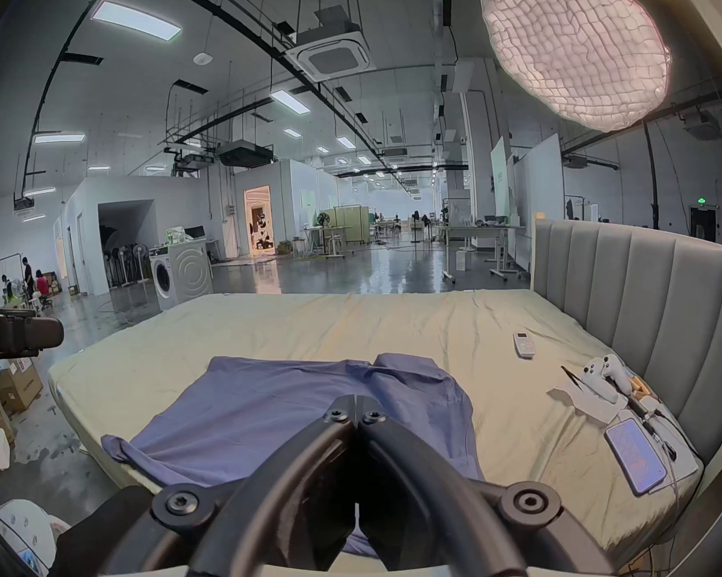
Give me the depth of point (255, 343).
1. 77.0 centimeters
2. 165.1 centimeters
1. 77.0 centimeters
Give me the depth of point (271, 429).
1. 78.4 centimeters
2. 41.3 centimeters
2. 41.3 centimeters
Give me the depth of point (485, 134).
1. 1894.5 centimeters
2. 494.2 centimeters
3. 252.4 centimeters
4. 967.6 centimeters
2. 494.2 centimeters
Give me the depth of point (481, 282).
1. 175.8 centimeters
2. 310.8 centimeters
2. 310.8 centimeters
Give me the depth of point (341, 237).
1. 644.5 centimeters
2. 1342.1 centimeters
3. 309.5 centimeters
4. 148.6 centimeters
1. 644.5 centimeters
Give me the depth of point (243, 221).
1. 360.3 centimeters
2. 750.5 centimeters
2. 750.5 centimeters
